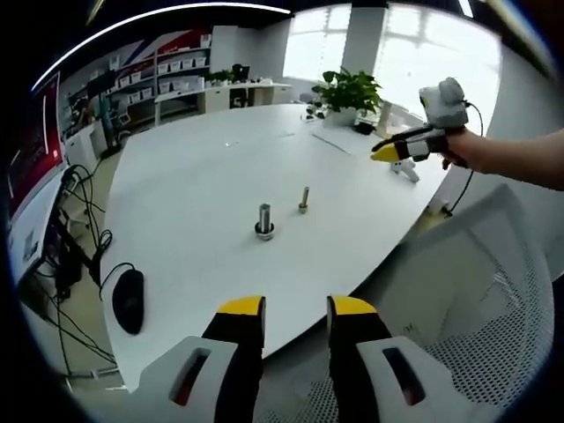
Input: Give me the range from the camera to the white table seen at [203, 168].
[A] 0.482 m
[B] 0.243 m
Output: [A] 0.482 m
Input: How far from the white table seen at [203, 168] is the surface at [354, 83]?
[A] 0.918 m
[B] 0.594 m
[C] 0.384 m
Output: [A] 0.918 m
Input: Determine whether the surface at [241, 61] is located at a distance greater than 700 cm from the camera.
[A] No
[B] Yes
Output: [A] No
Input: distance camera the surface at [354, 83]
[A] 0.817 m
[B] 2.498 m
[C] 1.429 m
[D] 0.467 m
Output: [A] 0.817 m
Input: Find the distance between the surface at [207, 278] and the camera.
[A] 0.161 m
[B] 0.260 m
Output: [B] 0.260 m
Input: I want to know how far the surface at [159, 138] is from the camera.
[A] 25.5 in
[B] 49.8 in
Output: [A] 25.5 in
